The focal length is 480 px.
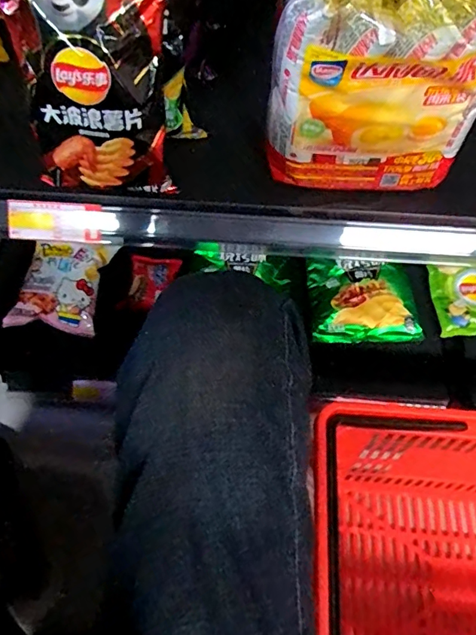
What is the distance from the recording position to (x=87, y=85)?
37.8 cm

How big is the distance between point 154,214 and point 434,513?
60.8cm

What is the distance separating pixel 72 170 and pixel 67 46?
0.382 ft

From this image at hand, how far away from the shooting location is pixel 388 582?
0.709 metres

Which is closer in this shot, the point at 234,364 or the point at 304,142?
the point at 234,364

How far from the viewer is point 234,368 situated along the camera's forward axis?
34.0 centimetres

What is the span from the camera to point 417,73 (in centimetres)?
34.3

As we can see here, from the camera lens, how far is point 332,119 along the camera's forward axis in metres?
0.391

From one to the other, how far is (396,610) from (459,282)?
48.7 cm

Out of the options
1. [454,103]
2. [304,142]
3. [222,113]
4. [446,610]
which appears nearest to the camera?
[454,103]

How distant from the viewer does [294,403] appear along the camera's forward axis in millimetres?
360

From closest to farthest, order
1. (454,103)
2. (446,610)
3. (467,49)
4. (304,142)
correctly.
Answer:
(467,49)
(454,103)
(304,142)
(446,610)

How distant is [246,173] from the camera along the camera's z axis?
26.40 inches

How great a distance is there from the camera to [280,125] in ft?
1.366

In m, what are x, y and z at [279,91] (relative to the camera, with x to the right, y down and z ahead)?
(0.035, -0.189, 0.386)

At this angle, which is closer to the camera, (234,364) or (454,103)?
(234,364)

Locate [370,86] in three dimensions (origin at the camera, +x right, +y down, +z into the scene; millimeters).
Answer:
(103, -180, 358)

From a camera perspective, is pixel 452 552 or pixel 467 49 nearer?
pixel 467 49

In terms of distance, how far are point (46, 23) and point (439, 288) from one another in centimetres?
68.2

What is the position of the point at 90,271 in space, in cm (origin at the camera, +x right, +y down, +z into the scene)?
(-23.5, -7.6, 76.0)

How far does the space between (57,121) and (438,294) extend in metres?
0.634

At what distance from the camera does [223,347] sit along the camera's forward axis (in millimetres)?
341

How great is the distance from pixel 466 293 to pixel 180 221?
0.525 metres
